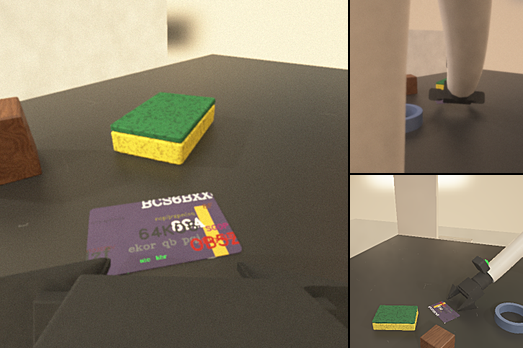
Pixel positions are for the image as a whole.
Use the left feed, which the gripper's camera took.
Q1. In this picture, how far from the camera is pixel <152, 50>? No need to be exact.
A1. 0.73 m

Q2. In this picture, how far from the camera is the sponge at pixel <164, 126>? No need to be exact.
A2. 0.21 m

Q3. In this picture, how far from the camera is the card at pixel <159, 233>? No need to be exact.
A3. 0.15 m

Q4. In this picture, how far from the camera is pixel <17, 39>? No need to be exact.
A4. 0.47 m

